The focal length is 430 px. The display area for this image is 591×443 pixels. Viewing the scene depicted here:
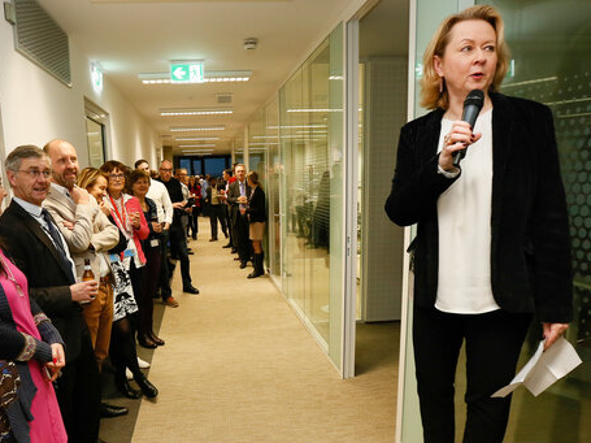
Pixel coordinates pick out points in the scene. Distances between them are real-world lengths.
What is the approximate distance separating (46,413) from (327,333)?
122 inches

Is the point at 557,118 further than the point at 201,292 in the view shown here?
No

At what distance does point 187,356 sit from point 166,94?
443 centimetres

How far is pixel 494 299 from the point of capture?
1.44m

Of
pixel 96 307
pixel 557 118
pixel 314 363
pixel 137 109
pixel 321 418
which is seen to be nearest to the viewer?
pixel 557 118

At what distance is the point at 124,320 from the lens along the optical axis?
301cm

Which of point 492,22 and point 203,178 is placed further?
point 203,178

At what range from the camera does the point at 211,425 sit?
9.76 feet

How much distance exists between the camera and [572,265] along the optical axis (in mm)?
1541

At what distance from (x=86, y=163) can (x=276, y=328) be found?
2.86 meters

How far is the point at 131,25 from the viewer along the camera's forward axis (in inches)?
149

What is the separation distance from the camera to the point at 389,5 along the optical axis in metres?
3.69

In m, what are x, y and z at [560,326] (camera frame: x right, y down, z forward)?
(0.79, 0.33, 1.43)

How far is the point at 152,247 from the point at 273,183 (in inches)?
138

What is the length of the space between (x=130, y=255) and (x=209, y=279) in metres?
4.20

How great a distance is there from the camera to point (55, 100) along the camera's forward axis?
3438 millimetres

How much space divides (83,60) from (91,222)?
2.78m

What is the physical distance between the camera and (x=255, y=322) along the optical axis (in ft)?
17.6

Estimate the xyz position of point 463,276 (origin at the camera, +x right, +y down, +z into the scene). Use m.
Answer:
(0.52, 0.18, 1.47)

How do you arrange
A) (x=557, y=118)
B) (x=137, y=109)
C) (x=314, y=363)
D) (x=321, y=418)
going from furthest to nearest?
(x=137, y=109), (x=314, y=363), (x=321, y=418), (x=557, y=118)

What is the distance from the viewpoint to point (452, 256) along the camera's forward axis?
59.0 inches

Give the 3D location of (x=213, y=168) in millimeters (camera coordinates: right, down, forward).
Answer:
(-5085, -3154, 26034)

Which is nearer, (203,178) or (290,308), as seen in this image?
(290,308)
